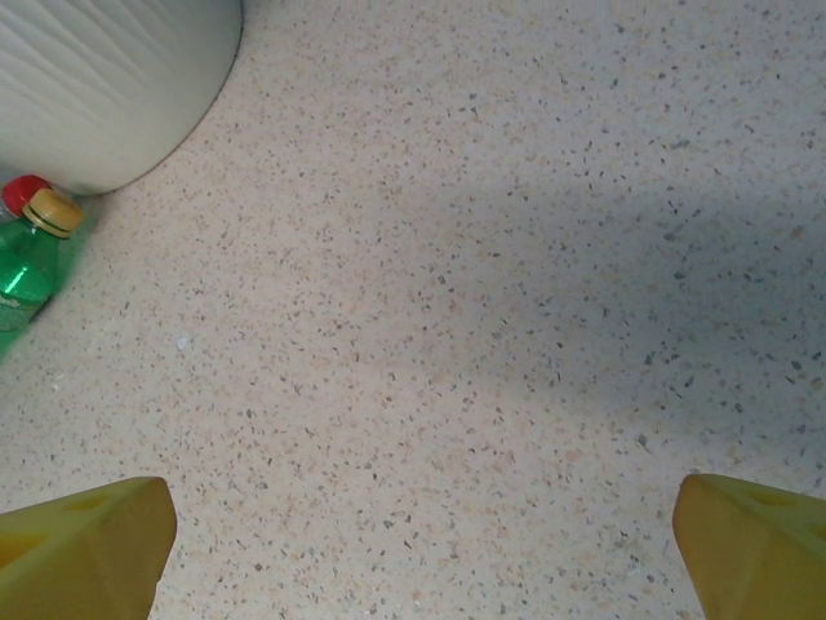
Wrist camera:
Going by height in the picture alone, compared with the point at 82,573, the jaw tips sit higher.
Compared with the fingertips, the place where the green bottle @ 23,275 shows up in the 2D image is higher.
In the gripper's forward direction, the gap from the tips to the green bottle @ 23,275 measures 24.7 centimeters.
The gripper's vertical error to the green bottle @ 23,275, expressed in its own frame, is 5.4 centimeters down.
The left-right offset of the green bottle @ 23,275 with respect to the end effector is 26.8 centimeters left.
